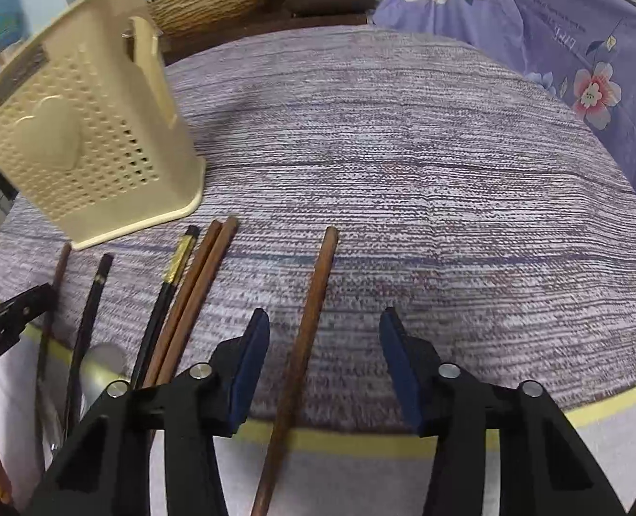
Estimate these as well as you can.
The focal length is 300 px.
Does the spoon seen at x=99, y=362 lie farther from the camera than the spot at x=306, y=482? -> yes
